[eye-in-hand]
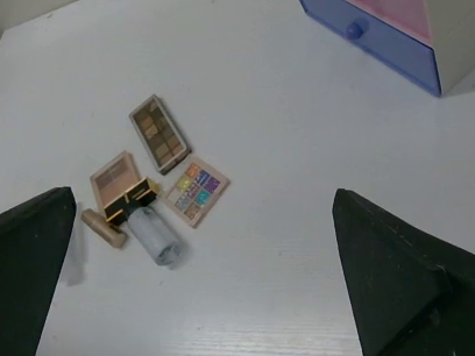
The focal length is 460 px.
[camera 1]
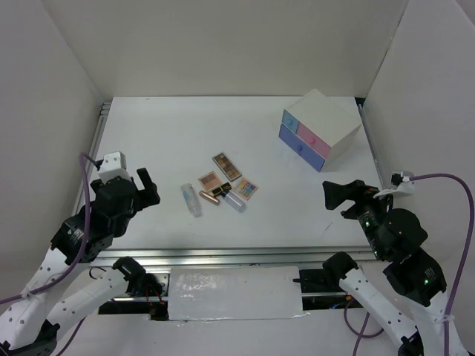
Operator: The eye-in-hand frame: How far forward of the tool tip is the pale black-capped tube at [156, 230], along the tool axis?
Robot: 172 mm
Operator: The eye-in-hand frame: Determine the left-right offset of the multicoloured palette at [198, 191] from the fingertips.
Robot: 20 mm left
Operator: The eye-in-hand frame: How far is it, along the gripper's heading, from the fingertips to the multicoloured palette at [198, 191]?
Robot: 230 mm
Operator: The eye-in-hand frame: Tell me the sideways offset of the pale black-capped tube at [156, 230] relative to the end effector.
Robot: 65 mm left
